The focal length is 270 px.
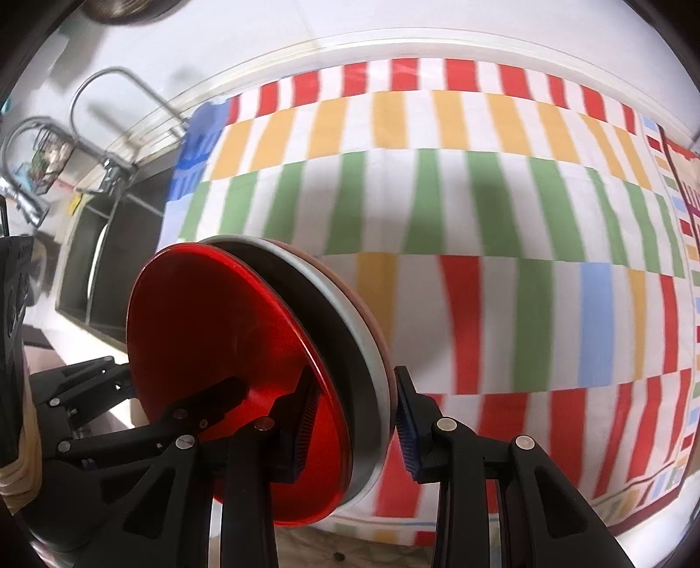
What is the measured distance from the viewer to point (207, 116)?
31.9 centimetres

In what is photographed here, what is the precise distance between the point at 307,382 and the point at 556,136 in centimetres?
34.6

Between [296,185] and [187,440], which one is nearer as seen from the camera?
[187,440]

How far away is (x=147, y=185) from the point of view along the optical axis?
1.361ft

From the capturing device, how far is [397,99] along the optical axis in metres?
0.25

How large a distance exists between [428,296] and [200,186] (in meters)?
0.31

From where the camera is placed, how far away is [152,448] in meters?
0.07

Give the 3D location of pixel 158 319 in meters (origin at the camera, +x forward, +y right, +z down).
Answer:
(0.114, -0.103, 0.010)

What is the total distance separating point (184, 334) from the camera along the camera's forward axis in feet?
0.42

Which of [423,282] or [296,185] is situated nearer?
[423,282]

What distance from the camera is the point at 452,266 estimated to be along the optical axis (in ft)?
0.68

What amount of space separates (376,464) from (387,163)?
0.25 m

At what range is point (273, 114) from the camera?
295 mm

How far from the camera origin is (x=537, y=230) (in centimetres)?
19.2

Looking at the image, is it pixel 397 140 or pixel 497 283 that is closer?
pixel 497 283

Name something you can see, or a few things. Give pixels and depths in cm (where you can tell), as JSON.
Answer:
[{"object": "tap", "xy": [112, 174]}, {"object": "red plate", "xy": [210, 331], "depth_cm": 13.8}, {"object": "grey-white plate", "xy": [350, 315], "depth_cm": 9.1}]

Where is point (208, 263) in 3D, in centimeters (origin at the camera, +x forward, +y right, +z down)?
(11.5, -7.0, -1.8)

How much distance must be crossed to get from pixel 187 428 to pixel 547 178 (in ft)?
1.09
